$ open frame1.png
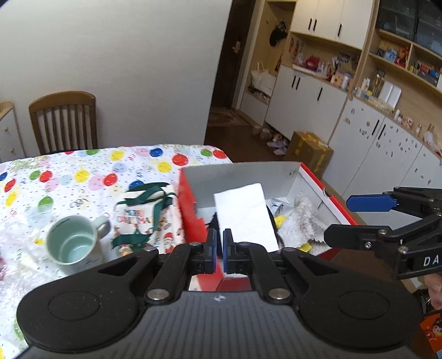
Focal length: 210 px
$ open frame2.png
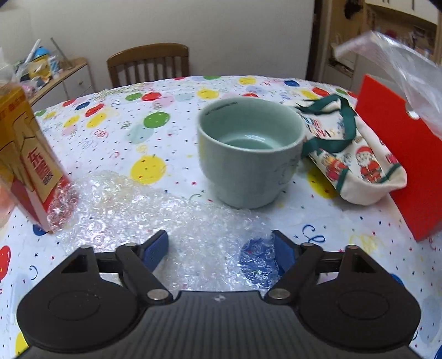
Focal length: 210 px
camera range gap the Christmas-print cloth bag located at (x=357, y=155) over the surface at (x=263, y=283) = 7.9 cm
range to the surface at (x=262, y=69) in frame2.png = 105.5 cm
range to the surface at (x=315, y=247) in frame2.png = 9.3 cm
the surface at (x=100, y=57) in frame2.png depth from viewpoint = 82.8 cm
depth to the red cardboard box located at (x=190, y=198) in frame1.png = 29.7 cm
